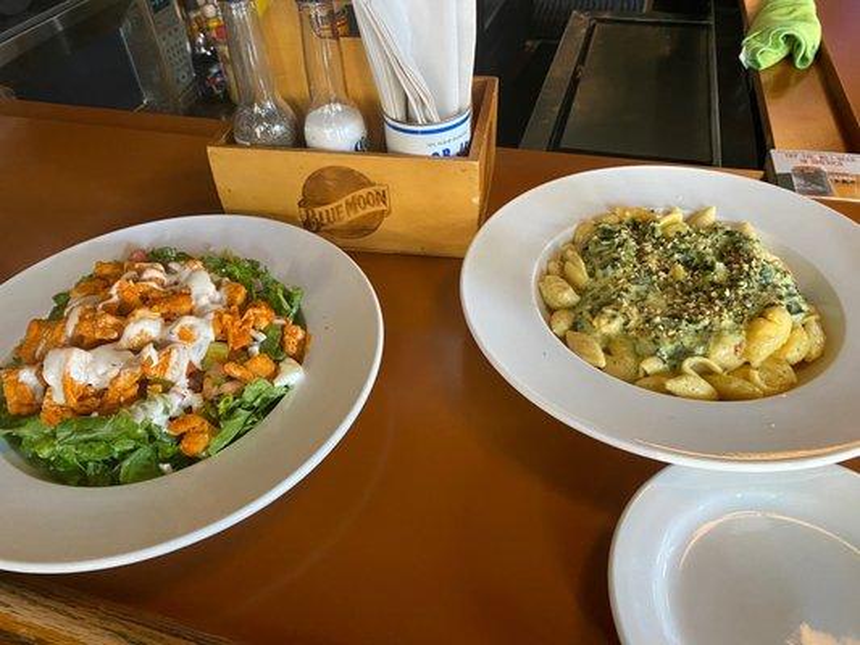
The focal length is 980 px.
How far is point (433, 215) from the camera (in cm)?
80.1
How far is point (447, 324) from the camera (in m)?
0.769
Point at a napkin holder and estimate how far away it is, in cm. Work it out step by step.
Pixel: (367, 187)
Edges: (218, 191), (486, 187)
Apparent size = √((486 − 218)² + (191 − 187)²) = 268 px
Actual size ≈ 22.0 cm
Distance from the camera = focal length × actual size / apparent size = 980 × 22.0 / 268 = 80.4 cm
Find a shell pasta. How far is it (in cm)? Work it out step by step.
Pixel: (680, 303)
Edges: (547, 265), (822, 345)
Apparent size = √((822 − 547)² + (345 − 265)²) = 286 px
Actual size ≈ 20.8 cm
Distance from the camera = focal length × actual size / apparent size = 980 × 20.8 / 286 = 71.3 cm
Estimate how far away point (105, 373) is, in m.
0.663
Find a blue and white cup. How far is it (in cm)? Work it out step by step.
Pixel: (430, 137)
Edges: (386, 139), (470, 136)
Apparent size = √((470 − 386)² + (139 − 136)²) = 84 px
Actual size ≈ 6.7 cm
Distance from the camera = focal length × actual size / apparent size = 980 × 6.7 / 84 = 78.2 cm
